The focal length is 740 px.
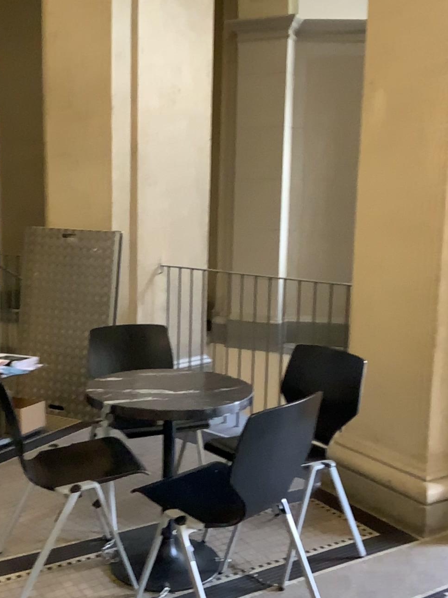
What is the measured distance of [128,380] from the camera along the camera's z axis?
10.0ft

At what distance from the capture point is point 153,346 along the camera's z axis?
366 cm

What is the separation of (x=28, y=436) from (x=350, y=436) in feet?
6.24

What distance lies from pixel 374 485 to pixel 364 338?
686 millimetres

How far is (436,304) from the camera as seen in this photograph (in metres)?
3.28

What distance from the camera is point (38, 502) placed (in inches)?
137

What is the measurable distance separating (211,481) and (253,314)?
7.17ft

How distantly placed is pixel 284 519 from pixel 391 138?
1.79 meters

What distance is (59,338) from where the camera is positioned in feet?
16.0

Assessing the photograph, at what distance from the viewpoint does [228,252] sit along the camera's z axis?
16.2 feet

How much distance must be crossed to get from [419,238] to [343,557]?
1.43m

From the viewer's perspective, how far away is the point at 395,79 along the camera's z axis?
3363 millimetres

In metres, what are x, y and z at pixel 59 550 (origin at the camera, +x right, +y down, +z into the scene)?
(-0.66, 1.00, 2.94)

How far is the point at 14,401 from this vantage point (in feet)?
14.5

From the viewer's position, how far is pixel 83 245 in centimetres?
482

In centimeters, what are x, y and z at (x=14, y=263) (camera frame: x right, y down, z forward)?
(-137, -23, 485)

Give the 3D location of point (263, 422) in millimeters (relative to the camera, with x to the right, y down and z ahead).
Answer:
(122, 378, 2262)

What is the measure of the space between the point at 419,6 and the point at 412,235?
3.25 ft
